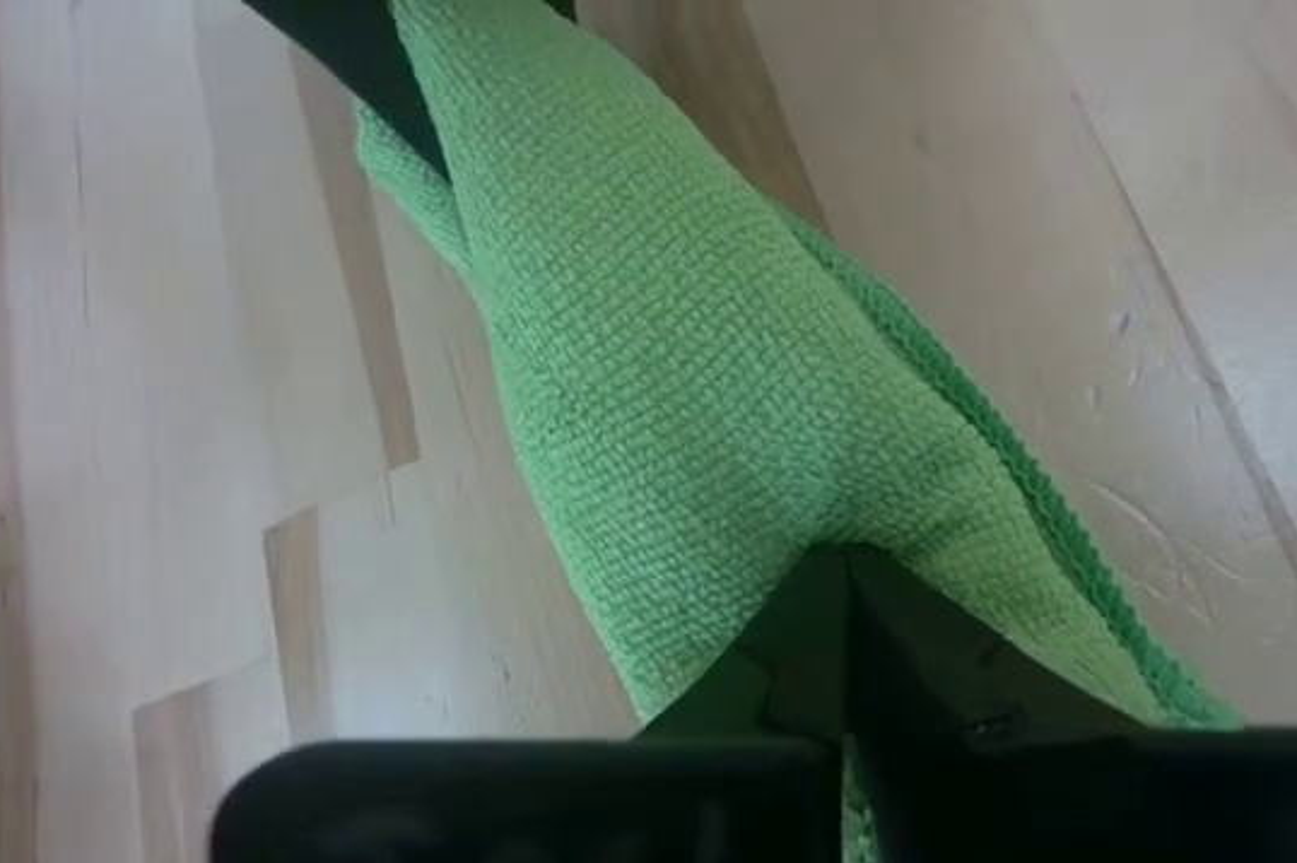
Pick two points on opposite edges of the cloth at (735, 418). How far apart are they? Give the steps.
Real size ≈ 6.3 cm
Edge pixels: (560, 554), (894, 297)
Apparent size = √((894 − 560)² + (554 − 297)²) = 421 px
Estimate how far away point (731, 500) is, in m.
0.105
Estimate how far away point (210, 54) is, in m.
0.189
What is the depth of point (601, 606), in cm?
11.0
